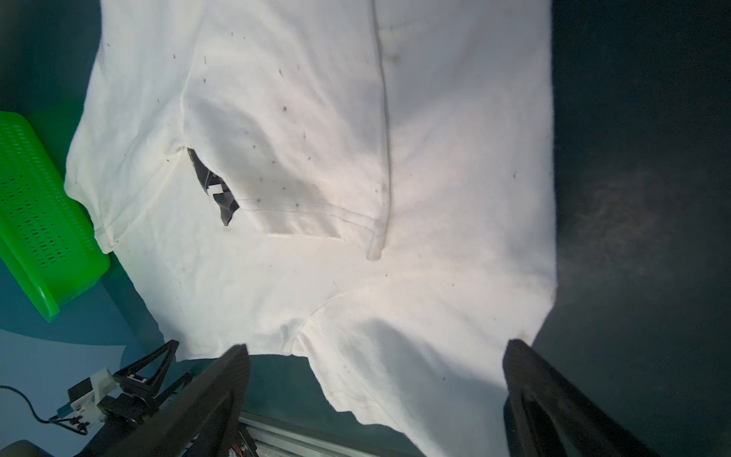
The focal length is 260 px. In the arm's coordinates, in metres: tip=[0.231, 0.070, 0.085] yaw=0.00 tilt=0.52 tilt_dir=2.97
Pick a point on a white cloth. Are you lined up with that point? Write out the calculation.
White cloth: at (402, 326)
Where the gripper would land: (423, 263)
Gap right in the image ~ -0.011 m
Gap up in the image ~ -0.049 m
Image right, in the arm's axes = (cos(yaw), sin(yaw)) = (cos(0.00), sin(0.00)) = (1.000, 0.000)
Image up, in the arm's axes = (-sin(yaw), cos(yaw)) = (0.000, 1.000)
Move = gap right * image right + gap up * image up = -0.011 * (1.000, 0.000) + (-0.049) * (0.000, 1.000) = (-0.011, -0.049) m
Goal = tip + move = (0.231, 0.070) + (-0.011, -0.049) = (0.220, 0.021) m
Distance to move = sqrt((-0.011)**2 + (-0.049)**2) = 0.050 m
Lined up (within 0.02 m)? 0.050 >= 0.02, so no
